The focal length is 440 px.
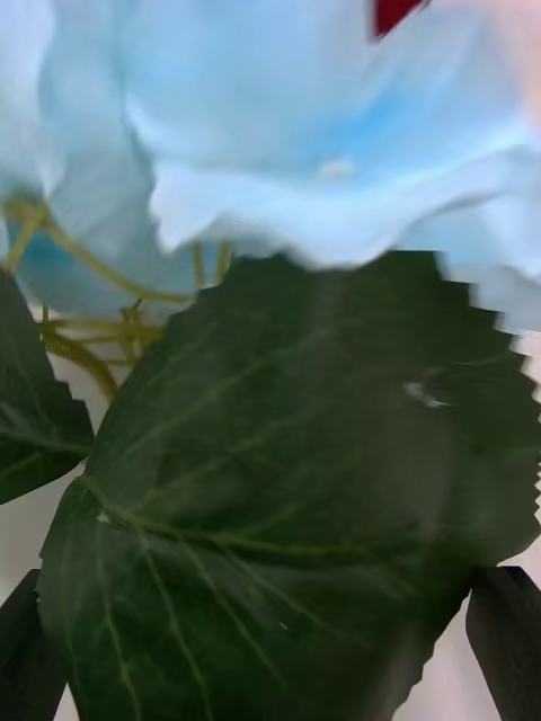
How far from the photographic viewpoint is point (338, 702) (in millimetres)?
65

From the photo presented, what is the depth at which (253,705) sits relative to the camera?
2.48 inches

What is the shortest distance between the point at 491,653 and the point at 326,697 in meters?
0.042

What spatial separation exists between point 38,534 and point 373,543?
135 millimetres

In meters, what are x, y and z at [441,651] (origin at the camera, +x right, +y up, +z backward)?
(0.050, -0.081, -0.123)

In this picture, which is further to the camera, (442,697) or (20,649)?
(442,697)

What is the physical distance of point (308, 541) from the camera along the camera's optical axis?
0.213ft

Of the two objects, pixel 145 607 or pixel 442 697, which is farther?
pixel 442 697

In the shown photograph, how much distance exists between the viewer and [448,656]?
12.2cm

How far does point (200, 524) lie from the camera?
6.7cm

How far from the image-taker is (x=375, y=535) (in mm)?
66

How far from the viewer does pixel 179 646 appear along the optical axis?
65 millimetres

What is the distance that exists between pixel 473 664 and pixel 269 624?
0.302ft

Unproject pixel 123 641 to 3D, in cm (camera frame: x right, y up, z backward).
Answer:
(-2.2, -4.3, -6.8)

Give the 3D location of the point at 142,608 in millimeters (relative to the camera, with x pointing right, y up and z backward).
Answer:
(-19, -38, -67)

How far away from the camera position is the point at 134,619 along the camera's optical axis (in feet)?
0.220

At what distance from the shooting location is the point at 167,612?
66 mm

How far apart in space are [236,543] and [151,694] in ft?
0.084

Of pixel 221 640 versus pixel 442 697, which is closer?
pixel 221 640
